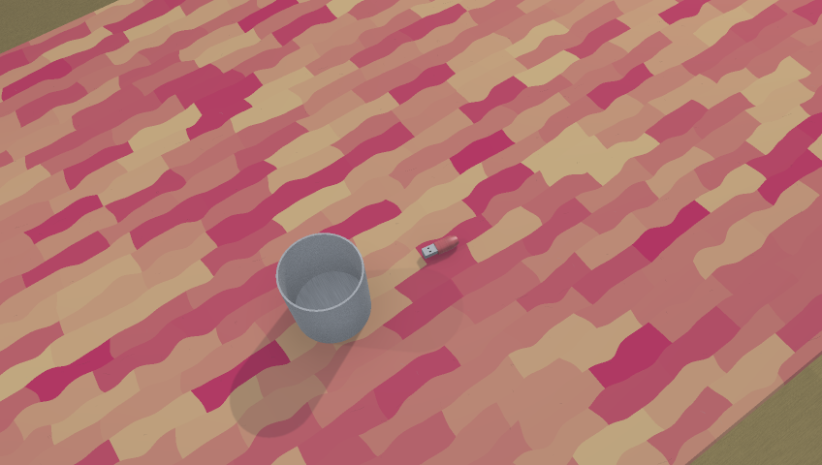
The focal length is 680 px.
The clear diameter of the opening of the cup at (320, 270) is 0.06 m.
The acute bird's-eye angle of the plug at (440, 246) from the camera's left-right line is 26 deg.
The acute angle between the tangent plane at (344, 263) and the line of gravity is 1 deg.
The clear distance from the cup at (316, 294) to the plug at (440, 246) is 0.06 m.
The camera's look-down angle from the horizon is 59 deg.
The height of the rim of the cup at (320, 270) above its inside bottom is 0.06 m.
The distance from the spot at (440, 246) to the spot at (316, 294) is 0.11 m.
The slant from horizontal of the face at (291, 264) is 89 deg.
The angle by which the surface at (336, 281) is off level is 0 deg.
